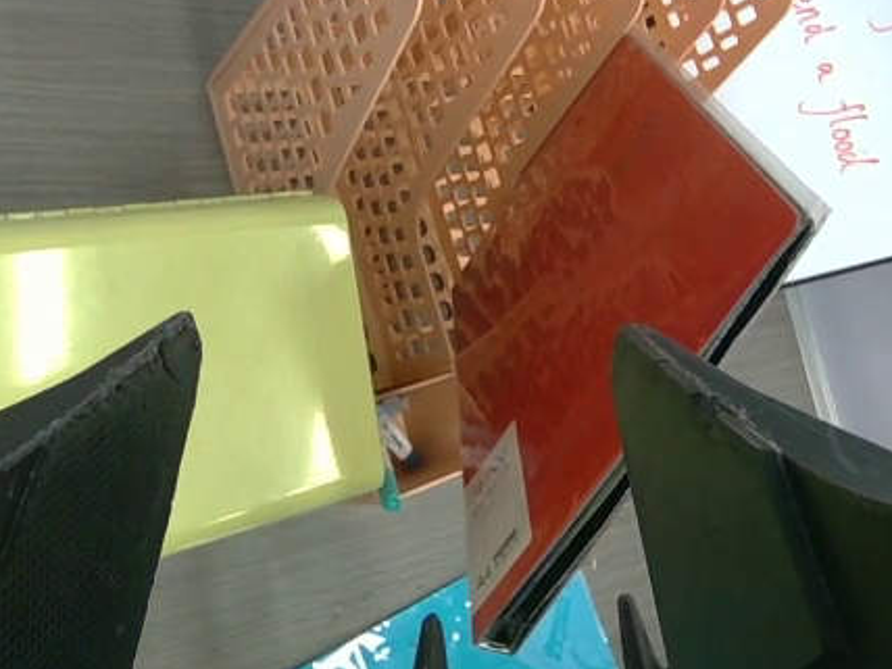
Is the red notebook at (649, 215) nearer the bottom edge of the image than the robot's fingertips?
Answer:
No.
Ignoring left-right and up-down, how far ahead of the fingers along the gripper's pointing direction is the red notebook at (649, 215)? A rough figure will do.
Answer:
Roughly 16 cm ahead of the tips.
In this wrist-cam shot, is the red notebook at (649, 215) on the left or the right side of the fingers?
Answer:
Should be right.
